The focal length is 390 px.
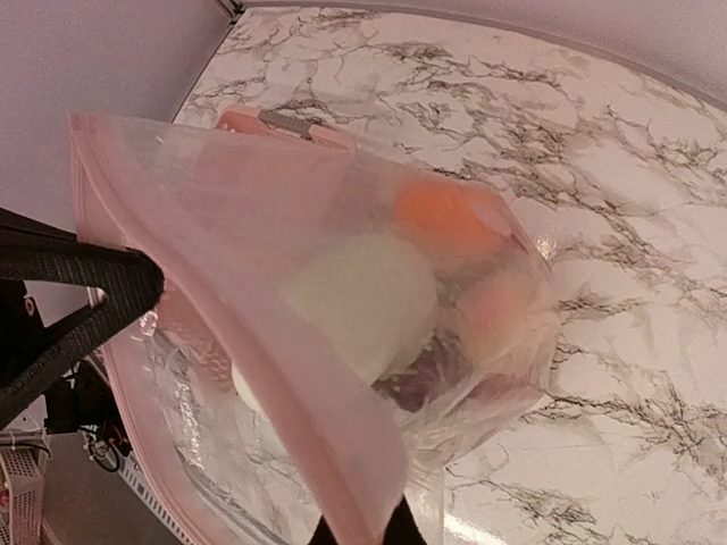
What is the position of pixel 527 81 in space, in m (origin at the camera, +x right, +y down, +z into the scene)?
(0.207, -0.224, 0.398)

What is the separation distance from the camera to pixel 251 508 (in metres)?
0.409

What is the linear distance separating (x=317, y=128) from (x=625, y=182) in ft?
1.085

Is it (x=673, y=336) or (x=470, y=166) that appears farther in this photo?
(x=470, y=166)

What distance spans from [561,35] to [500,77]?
0.377ft

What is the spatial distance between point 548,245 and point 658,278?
0.125 meters

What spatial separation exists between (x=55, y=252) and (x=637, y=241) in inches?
17.35

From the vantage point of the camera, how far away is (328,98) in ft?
1.621

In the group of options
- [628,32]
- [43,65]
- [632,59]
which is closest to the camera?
[628,32]

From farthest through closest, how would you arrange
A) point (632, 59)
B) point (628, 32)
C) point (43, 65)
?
point (43, 65)
point (632, 59)
point (628, 32)

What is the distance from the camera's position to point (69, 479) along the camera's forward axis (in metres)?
0.564

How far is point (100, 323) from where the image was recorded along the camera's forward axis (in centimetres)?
10.1

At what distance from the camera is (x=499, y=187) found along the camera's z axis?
1.276 feet

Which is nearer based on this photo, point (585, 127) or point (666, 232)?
point (666, 232)

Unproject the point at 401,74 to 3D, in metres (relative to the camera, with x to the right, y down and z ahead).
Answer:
(0.062, -0.251, 0.461)

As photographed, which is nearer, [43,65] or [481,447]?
[481,447]

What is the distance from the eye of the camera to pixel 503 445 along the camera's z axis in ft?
1.106

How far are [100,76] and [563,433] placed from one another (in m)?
0.826

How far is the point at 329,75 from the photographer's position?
503mm

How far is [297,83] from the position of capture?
52.3 cm

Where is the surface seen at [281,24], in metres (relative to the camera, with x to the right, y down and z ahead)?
(-0.123, -0.416, 0.569)

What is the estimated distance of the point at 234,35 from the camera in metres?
0.611

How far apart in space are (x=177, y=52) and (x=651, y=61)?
0.774 metres
